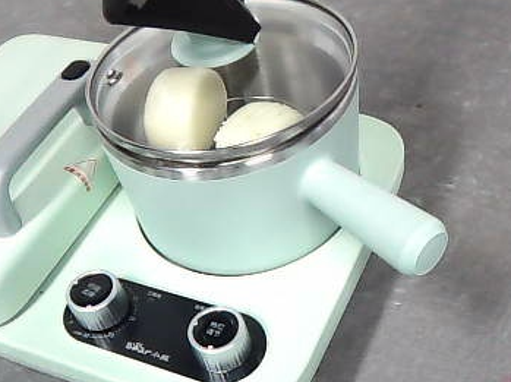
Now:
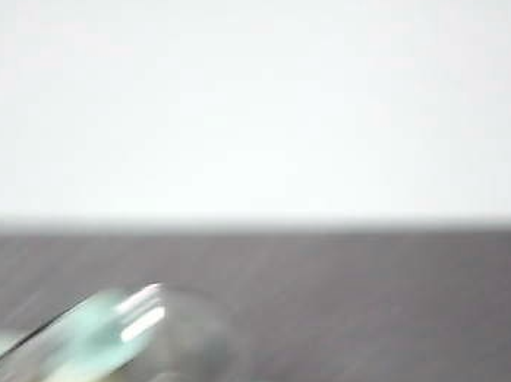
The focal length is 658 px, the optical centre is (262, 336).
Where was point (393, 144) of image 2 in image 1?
out of view
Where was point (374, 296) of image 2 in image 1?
[505, 16]
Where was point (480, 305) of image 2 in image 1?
out of view
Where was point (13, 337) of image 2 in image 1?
[105, 42]
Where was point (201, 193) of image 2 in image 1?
out of view
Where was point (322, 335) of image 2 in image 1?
[439, 60]
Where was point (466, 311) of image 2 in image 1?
out of view
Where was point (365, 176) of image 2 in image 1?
out of view
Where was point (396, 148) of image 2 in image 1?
out of view
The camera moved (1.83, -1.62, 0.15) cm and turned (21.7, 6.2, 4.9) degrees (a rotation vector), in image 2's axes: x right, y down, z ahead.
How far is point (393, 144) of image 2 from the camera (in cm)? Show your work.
In image 1: out of view, so can't triangulate
Depth by eye ≈ 75.0 cm
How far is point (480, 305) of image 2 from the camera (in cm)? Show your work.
In image 1: out of view, so can't triangulate
Depth by eye ≈ 64.6 cm
